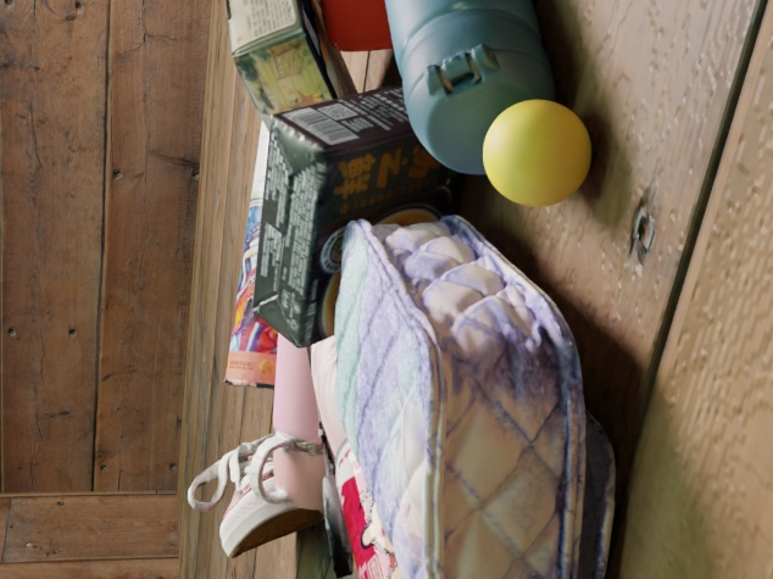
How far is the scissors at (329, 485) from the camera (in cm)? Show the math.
Edge pixels: (310, 349), (347, 576)
Real span across the line of sight ~ 15.0 cm
Span in pixels = sqrt((347 - 310)**2 + (576 - 349)**2) = 230 px
Focal length ~ 1120 px
Depth = focal length * real span / span in pixels = 1120 * 15.0 / 230 = 73.0 cm
